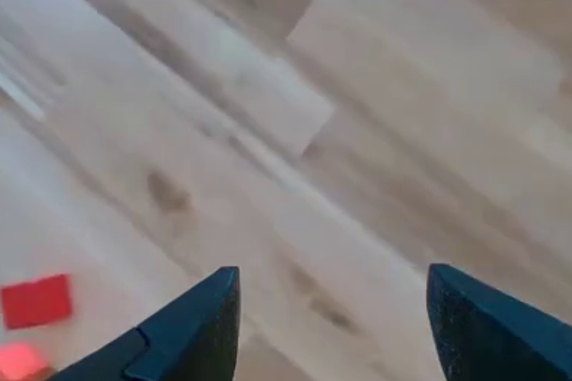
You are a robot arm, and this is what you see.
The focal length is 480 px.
Query: Do you know how wide the red block near (36, 302) is?
[1] 0.6 inches
[2] 1.2 inches
Result: [2]
Query: What's the spatial distance between the red block near (36, 302) and the small orange cube near (15, 364)?
[1] 0.4 inches
[2] 1.7 inches
[3] 3.5 inches
[4] 0.8 inches
Result: [2]
Query: distance camera the red block near (36, 302)
[1] 12.8 inches
[2] 9.0 inches
[3] 18.2 inches
[4] 6.4 inches
Result: [1]
